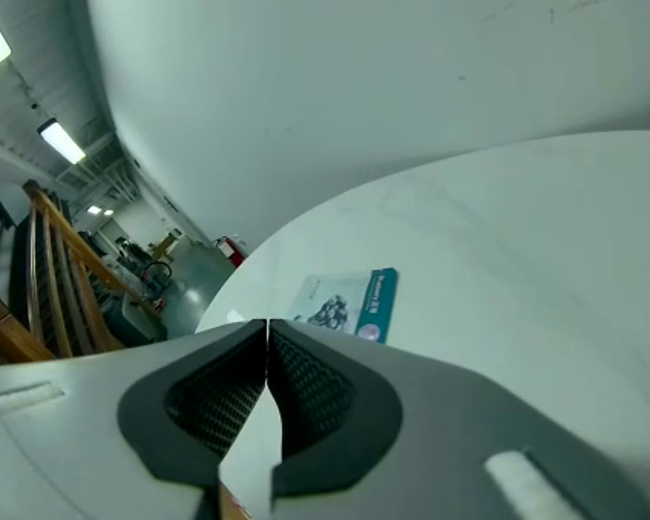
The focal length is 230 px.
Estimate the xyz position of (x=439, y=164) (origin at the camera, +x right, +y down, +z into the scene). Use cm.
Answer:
(21.2, -15.9, 38.8)

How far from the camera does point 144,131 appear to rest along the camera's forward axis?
3.877 ft

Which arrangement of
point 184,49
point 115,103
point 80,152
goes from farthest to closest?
point 80,152 > point 115,103 > point 184,49

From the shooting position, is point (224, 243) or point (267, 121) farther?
point (224, 243)

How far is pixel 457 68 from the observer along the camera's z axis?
0.26m

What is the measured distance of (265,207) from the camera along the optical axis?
100.4 cm

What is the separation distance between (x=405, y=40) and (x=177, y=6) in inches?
23.93

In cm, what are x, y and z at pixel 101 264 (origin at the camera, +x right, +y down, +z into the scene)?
(-245.6, 19.1, 189.2)

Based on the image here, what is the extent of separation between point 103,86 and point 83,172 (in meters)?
2.17

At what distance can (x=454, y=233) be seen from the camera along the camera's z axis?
0.28 meters

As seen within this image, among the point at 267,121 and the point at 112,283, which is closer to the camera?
the point at 267,121

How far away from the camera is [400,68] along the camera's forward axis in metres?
0.29

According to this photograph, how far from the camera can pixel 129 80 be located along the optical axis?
0.71 meters

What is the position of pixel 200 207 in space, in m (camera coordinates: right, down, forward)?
(-1.085, -0.430, 1.788)

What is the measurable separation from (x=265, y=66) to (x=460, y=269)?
1.752ft

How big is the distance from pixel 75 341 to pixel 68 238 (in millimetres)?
1604

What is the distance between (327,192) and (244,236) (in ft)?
3.64

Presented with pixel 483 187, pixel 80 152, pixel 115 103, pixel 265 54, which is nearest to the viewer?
pixel 483 187

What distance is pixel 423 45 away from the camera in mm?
248

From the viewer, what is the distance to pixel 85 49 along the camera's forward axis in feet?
2.10

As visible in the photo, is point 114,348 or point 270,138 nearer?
point 270,138

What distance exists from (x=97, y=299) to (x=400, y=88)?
276.8 centimetres

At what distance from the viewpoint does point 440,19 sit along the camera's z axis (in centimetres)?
20.6
